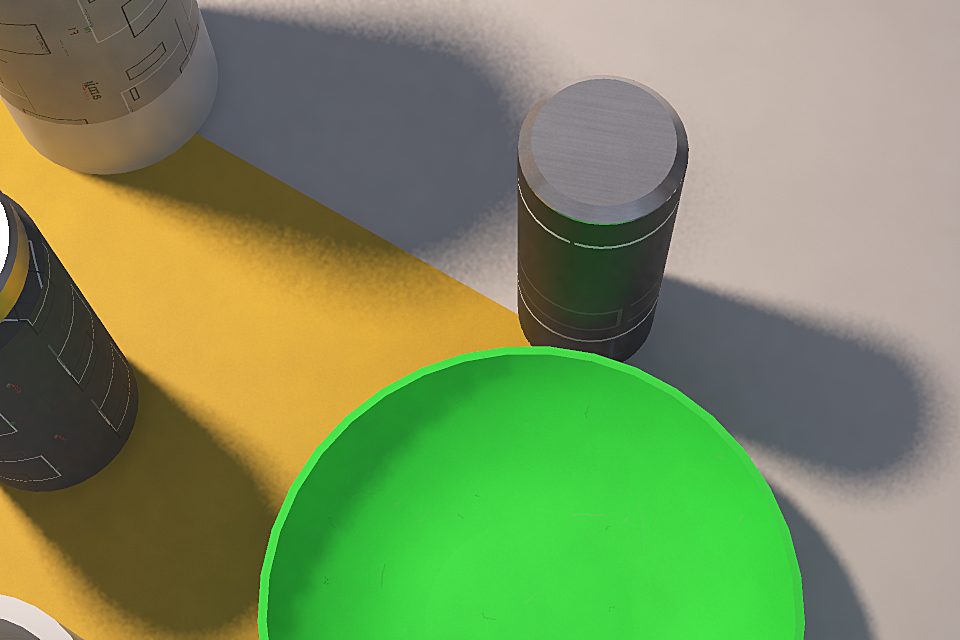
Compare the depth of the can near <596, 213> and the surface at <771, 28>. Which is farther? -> surface at <771, 28>
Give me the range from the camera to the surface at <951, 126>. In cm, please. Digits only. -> 60.1
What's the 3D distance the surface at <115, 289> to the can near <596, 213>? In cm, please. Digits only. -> 23.0
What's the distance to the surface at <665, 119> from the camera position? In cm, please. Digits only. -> 44.9
